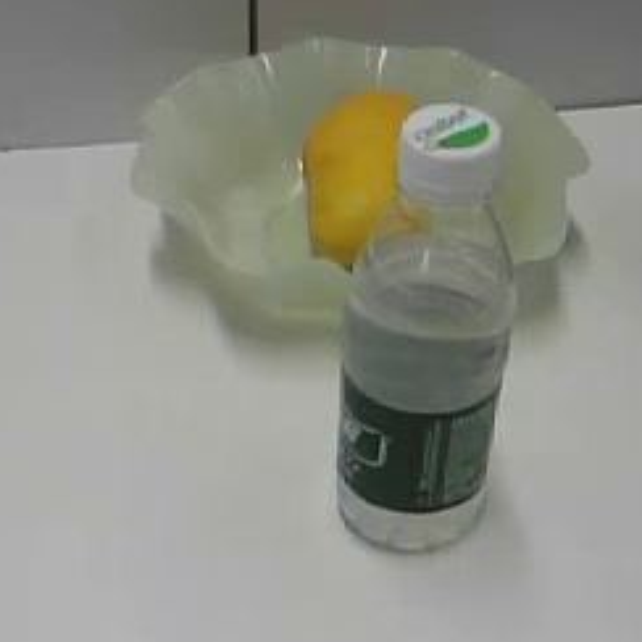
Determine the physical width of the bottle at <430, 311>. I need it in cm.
5.5 centimeters

